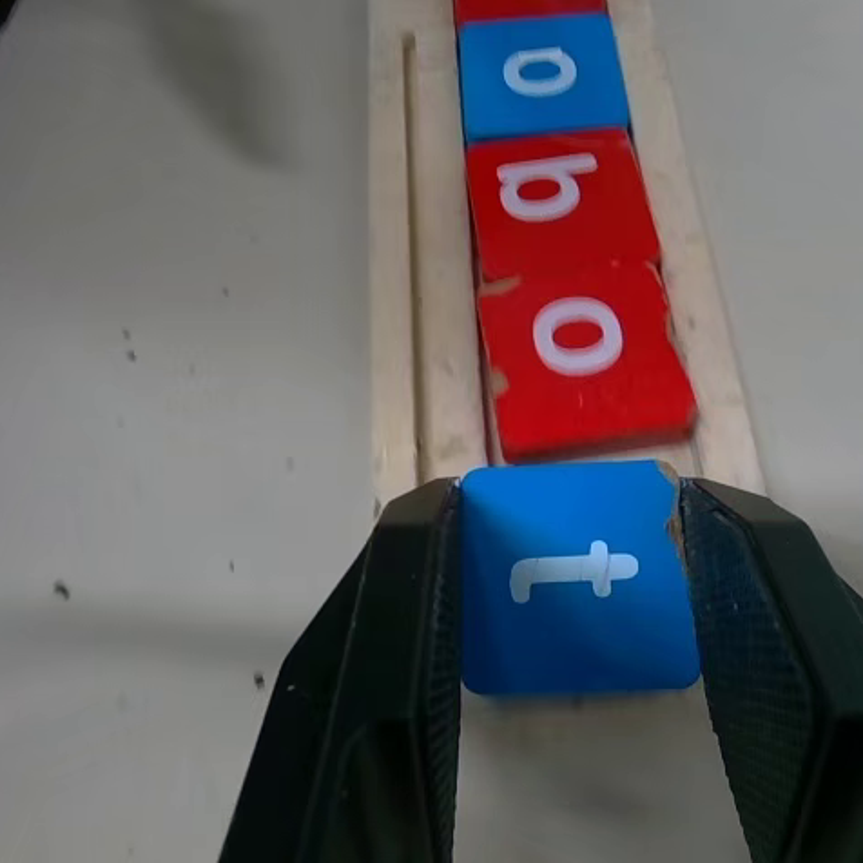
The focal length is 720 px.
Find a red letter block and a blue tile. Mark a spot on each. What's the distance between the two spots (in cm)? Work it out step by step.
Red letter block: pixel (581, 356), depth ≈ 11.2 cm
Blue tile: pixel (573, 577), depth ≈ 9.2 cm
Offset across the image ≈ 3.0 cm
Depth offset = 11.2 - 9.2 = 2.0 cm
Total distance = √(offset across the image² + depth offset²) = √(3.0² + 2.0²) = 3.6 cm
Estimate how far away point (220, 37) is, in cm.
16.0
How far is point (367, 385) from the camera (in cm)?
12.3
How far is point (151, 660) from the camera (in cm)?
10.7
